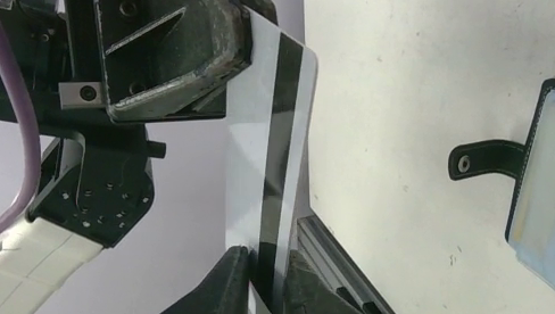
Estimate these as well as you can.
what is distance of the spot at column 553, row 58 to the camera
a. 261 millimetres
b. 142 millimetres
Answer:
a.
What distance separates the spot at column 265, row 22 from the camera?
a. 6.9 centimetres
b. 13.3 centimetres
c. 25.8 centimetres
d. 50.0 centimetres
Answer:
b.
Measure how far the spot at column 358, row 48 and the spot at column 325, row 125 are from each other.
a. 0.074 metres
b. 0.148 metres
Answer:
b.
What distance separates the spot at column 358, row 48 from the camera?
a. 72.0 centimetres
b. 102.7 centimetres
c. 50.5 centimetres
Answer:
c.
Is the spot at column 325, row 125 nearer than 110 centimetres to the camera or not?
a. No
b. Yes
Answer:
b.
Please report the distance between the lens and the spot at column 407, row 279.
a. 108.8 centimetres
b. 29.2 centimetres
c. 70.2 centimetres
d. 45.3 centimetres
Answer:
d.
